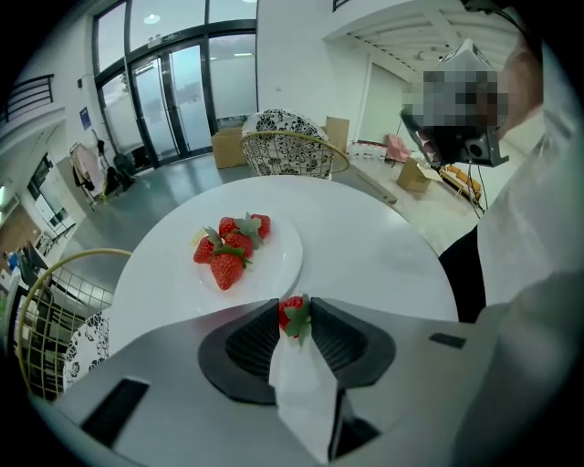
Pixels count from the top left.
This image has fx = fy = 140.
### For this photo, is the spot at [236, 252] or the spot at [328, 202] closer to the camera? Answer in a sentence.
The nearer to the camera, of the spot at [236, 252] and the spot at [328, 202], is the spot at [236, 252].

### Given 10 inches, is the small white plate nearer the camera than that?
Yes.

